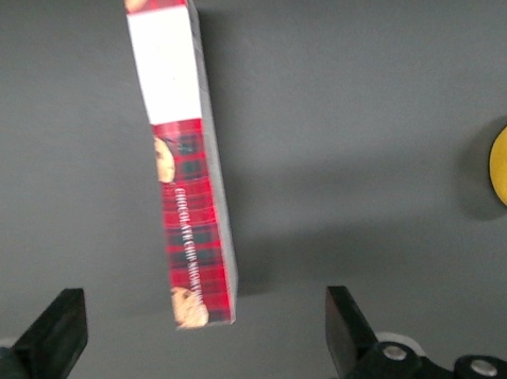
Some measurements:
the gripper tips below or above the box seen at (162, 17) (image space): below
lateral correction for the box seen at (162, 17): left
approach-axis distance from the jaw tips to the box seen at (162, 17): 0.139m
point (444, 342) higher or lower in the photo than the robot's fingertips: lower
